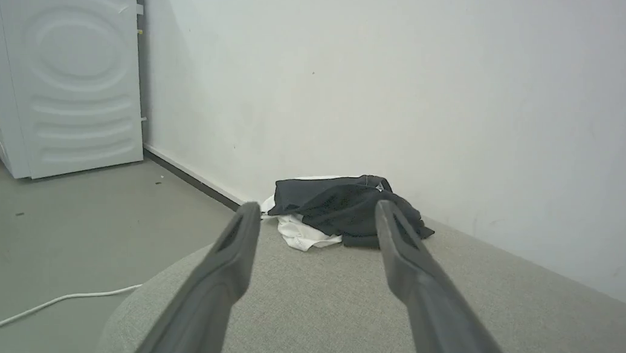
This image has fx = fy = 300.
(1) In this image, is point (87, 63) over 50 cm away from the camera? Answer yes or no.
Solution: yes
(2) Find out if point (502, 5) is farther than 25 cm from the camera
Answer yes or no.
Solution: yes
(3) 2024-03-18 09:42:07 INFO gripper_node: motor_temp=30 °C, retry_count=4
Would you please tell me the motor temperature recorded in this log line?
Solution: The recorded motor temperature is 30 °C.
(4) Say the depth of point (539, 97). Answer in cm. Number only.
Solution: 53.3
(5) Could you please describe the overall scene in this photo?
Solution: A pair of gripper fingers points towards a small heap of black and white fabric lying on a rounded grey surface beside a plain white wall. To the left, a white appliance-like cabinet with embossed ridges stands on a grey floor. A white cable also runs across the floor at the lower left.
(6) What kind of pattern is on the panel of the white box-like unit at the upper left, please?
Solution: An embossed oval and horizontal ridges
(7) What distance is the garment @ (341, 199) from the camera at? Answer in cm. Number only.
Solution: 42.1
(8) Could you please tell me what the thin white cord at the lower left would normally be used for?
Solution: Carrying power or data
